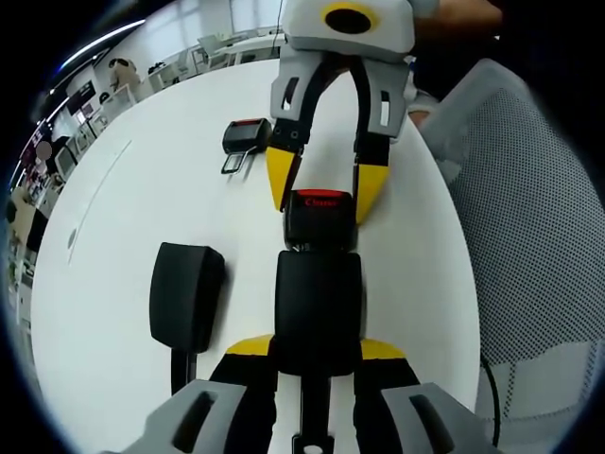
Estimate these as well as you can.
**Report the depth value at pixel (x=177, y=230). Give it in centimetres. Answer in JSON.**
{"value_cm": 15.9}

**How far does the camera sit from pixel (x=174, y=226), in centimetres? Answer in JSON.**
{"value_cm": 16.1}

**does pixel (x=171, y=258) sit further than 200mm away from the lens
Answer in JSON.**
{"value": false}

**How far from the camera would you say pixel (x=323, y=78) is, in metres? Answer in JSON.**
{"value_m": 0.123}

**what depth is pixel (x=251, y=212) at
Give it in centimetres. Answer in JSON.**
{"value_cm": 16.7}

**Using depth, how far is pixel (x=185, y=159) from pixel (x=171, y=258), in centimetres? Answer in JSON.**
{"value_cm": 15.9}

